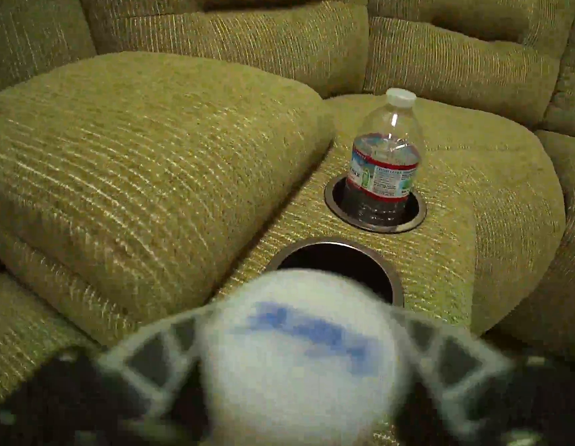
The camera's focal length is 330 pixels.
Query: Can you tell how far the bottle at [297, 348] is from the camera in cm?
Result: 8.3 cm
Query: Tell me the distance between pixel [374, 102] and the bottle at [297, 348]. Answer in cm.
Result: 79.0 cm
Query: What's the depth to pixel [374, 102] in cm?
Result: 77.0 cm
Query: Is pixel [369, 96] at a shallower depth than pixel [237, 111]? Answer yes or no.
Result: No
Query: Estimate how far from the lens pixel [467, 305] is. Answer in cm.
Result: 25.8 cm
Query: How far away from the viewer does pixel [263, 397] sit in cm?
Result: 7.8 cm
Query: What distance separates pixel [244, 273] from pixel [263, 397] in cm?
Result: 17.9 cm
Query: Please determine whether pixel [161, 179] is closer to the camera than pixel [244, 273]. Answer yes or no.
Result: Yes
